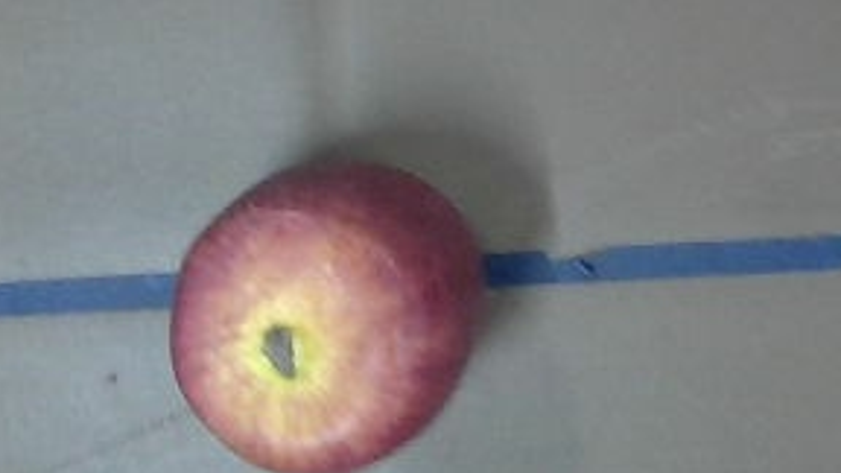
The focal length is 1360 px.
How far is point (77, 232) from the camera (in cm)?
37.6
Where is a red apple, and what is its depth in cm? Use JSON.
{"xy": [334, 290], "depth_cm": 31.6}
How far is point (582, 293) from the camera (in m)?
0.38
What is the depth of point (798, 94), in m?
0.37
